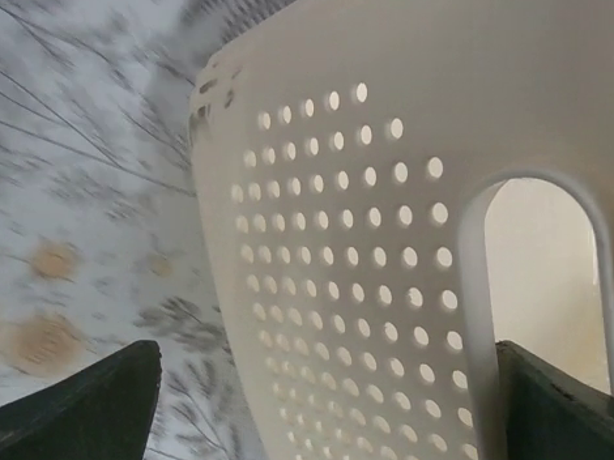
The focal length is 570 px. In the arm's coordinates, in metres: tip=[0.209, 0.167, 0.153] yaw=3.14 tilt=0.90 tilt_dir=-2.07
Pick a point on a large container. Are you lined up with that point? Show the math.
Large container: at (350, 229)
Going straight down, the gripper lands at: (164, 295)
Offset right in the picture ≈ 0.010 m
Offset up in the picture ≈ 0.033 m
Picture right, in the arm's axes = (cos(yaw), sin(yaw)) = (cos(3.14), sin(3.14)) = (-1.000, 0.002)
Picture up, in the arm's axes = (-sin(yaw), cos(yaw)) = (-0.002, -1.000)
Move = offset right × picture right + offset up × picture up = 0.010 × (-1.000, 0.002) + 0.033 × (-0.002, -1.000) = (-0.010, -0.033) m
New position = tip + move = (0.209, 0.167) + (-0.010, -0.033) = (0.199, 0.134) m
Distance to move = √((-0.010)² + (-0.033)²) = 0.034 m
Lined up (within 0.02 m)? 0.034 ≥ 0.02, so no
